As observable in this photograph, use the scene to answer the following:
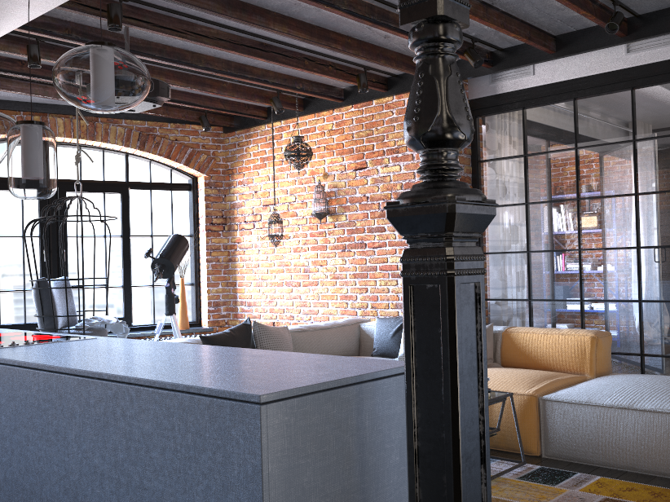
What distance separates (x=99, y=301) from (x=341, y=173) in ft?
129

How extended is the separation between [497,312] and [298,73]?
8.37ft

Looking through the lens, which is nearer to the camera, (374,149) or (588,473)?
(588,473)

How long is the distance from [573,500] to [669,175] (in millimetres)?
2557

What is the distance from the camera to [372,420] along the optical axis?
1.89 metres

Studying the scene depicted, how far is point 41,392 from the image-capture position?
233cm

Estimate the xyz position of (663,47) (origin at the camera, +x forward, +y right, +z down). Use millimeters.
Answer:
(4822, 2228, -1378)

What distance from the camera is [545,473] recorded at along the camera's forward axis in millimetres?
3730

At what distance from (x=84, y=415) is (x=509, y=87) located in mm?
4434

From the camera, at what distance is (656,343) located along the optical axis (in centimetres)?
489

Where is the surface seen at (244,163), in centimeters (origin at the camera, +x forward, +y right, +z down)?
(755, -93, -91)

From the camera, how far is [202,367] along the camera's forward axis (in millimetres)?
2101

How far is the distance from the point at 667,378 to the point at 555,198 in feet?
5.60

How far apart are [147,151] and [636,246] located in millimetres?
4736

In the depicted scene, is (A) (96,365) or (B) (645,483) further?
(B) (645,483)

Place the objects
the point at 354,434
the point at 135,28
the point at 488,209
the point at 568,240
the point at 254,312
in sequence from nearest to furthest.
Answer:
the point at 488,209 < the point at 354,434 < the point at 135,28 < the point at 568,240 < the point at 254,312

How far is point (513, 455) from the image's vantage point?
13.5 ft

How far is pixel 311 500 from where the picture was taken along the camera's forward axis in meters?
1.72

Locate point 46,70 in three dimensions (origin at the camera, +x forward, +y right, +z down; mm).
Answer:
(5618, -2197, -1378)

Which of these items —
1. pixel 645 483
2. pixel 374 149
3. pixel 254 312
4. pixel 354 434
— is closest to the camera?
pixel 354 434

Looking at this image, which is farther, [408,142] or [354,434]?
[354,434]

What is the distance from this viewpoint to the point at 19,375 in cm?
244

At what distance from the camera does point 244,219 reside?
7567 millimetres
